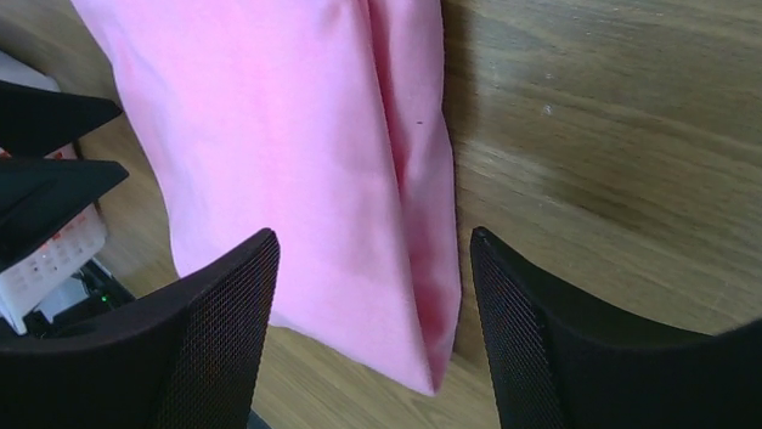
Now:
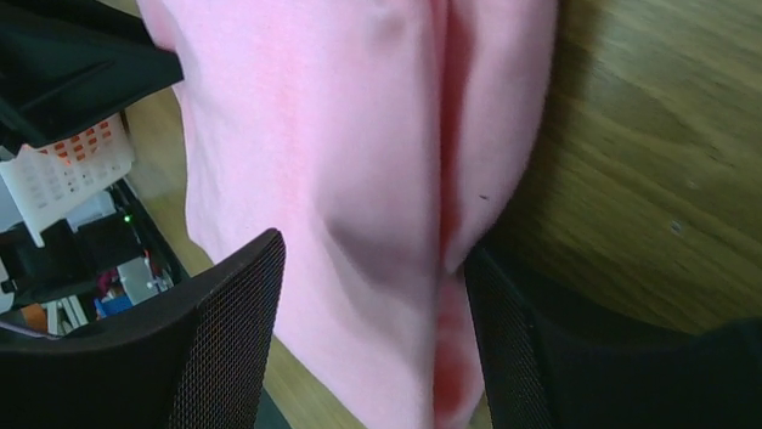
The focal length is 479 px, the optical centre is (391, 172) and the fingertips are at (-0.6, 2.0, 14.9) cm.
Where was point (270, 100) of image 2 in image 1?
[245, 106]
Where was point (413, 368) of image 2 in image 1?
[396, 280]
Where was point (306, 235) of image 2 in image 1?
[292, 207]
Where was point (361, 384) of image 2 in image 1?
[360, 322]
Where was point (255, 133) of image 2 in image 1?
[235, 139]
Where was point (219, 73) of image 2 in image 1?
[197, 99]
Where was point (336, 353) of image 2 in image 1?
[330, 300]
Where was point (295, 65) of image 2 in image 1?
[263, 71]
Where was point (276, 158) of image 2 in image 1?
[257, 153]
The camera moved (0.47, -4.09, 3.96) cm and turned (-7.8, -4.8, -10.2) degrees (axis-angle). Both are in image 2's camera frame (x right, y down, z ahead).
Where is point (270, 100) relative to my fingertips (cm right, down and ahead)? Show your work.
Match in image 1: (245, 106)
Lens distortion: small
With the camera's turn undone = (245, 106) rotated by (7.8, 4.8, 10.2) degrees = (304, 18)
Parallax in y = 18 - 100 = -82 px
Pixels from centre = 18 - 172 = -154 px
Depth = (focal length * move down - pixels from centre * move ahead) / parallax = (479 * (-4.09) - (-154) * 3.96) / (-82) = (-1959.11 - (-609.84)) / (-82) = -1349.27 / (-82) = 16.5 cm
Right of the camera = (x - centre x) * depth / focal length = (270 - 391) * 16.5 / 479 = -4.2 cm
Down from the camera = (y - centre y) * depth / focal length = (100 - 172) * 16.5 / 479 = -2.5 cm
From the fingertips = (right, down, depth) - fingertips = (-4.2, -2.5, 16.5) - (-0.6, 2.0, 14.9) = (-3.6, -4.5, 1.6) cm
Between the fingers? no
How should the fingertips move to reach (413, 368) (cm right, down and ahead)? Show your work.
Match in image 1: (396, 280)
Lens distortion: small
With the camera's turn undone = (396, 280) rotated by (7.8, 4.8, 10.2) degrees = (422, 216)
Parallax in y = 216 - 368 = -152 px
Pixels from centre = 216 - 172 = 44 px
Depth = (focal length * move down - pixels from centre * move ahead) / parallax = (479 * (-4.09) - 44 * 3.96) / (-152) = (-1959.11 - 174.24) / (-152) = -2133.35 / (-152) = 14.0 cm
Right of the camera = (x - centre x) * depth / focal length = (413 - 391) * 14.0 / 479 = 0.6 cm
Down from the camera = (y - centre y) * depth / focal length = (368 - 172) * 14.0 / 479 = 5.7 cm
From the fingertips = (right, down, depth) - fingertips = (0.6, 5.7, 14.0) - (-0.6, 2.0, 14.9) = (1.2, 3.7, -0.9) cm
Between the fingers? maybe
